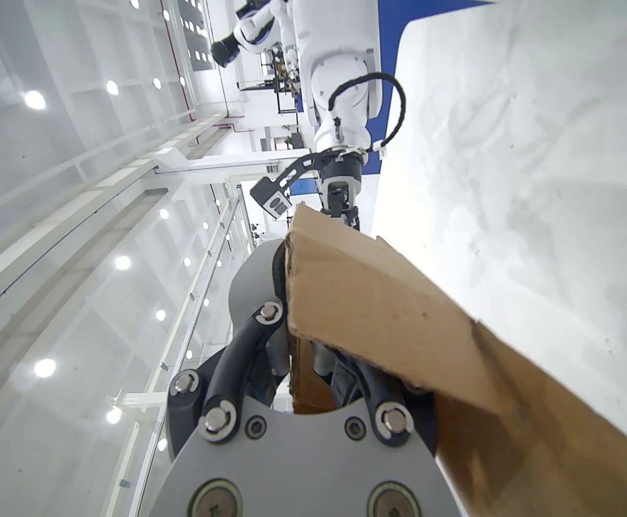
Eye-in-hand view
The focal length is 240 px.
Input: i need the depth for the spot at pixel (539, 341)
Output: about 24 centimetres
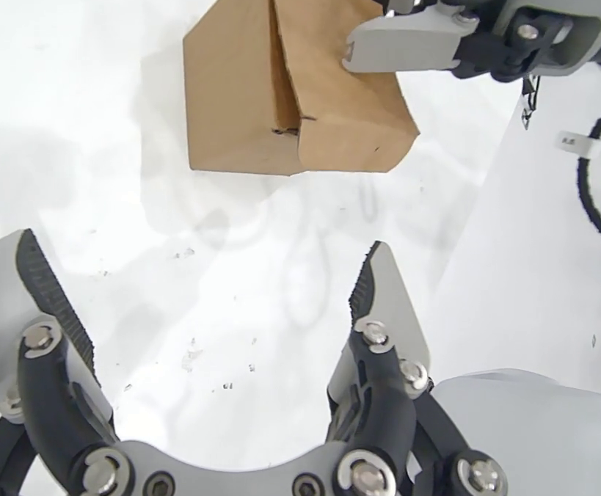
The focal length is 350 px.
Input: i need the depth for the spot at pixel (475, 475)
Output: about 8 centimetres
